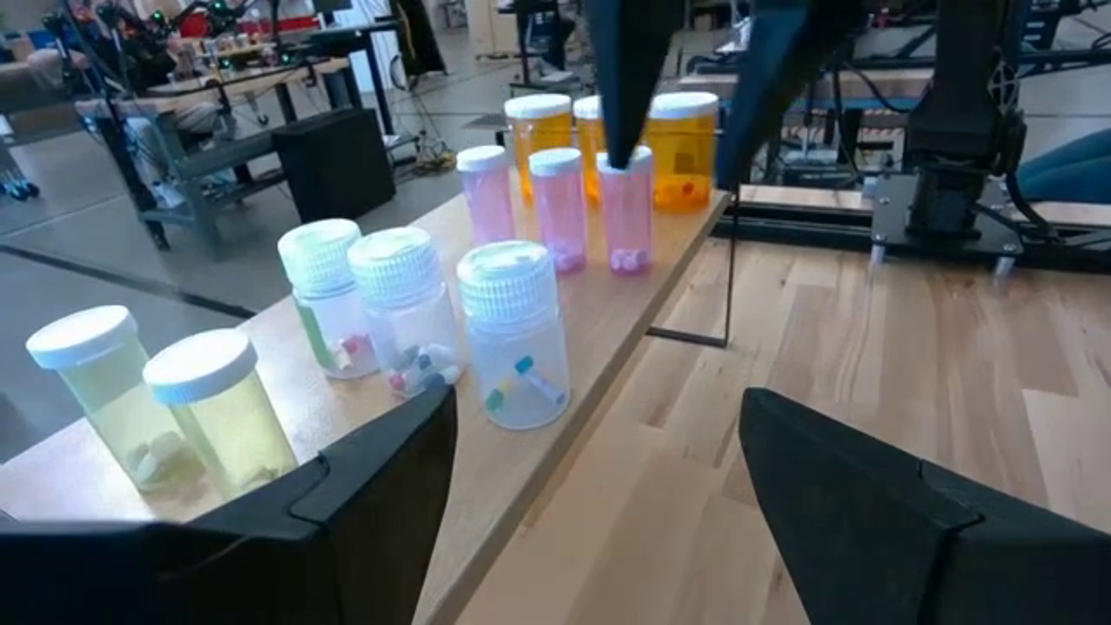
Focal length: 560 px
> Can you estimate how wide the medicine bottle at 516,330 actually is in mm? Number only.
34
> How far are the shelf at 646,266 and the medicine bottle at 516,330 from each other in mm? Number only.
129
> What is the length of the medicine bottle at 516,330 at its widest or tallest, whichever is longer in mm? Number only.
68
> What's the depth to the shelf at 646,266 in mm? Number only.
296
